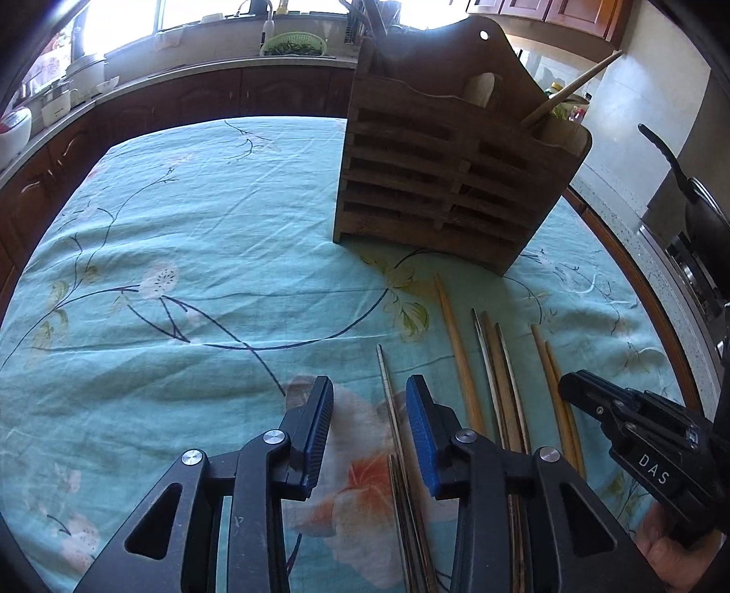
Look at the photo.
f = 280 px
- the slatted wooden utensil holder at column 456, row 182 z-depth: 15.1cm
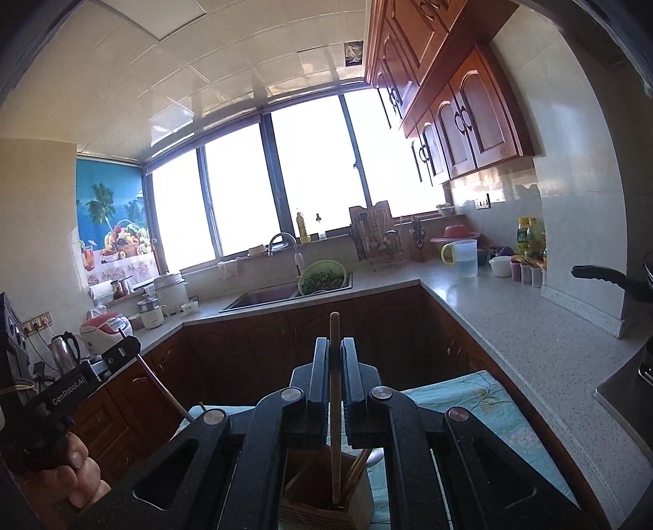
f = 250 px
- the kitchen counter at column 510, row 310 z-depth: 61.3cm
